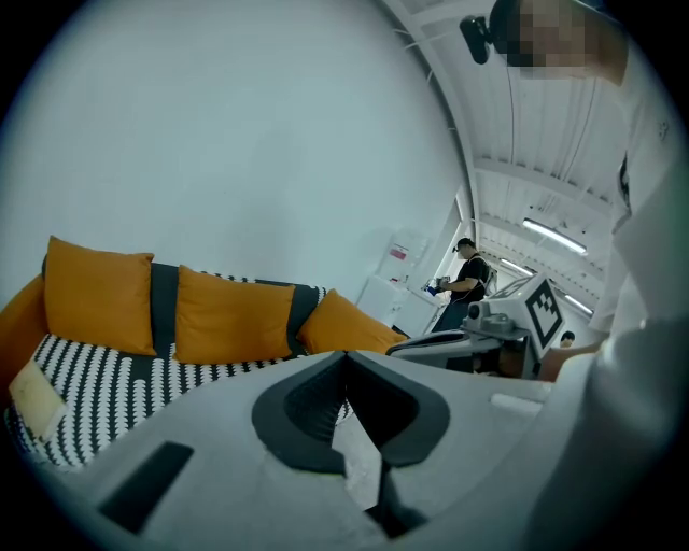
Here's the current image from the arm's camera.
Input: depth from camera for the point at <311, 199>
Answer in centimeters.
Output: The camera is separated from the point at <311, 199> by 84.2 cm.
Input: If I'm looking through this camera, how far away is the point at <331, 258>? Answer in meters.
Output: The point at <331, 258> appears at a camera distance of 1.103 m.
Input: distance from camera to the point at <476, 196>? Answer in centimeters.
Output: The point at <476, 196> appears at a camera distance of 226.0 cm.
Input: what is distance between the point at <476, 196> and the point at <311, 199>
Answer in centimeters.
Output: The distance separating the point at <476, 196> and the point at <311, 199> is roughly 303.7 cm.
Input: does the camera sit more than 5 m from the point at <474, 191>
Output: no
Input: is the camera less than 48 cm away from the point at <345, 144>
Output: no
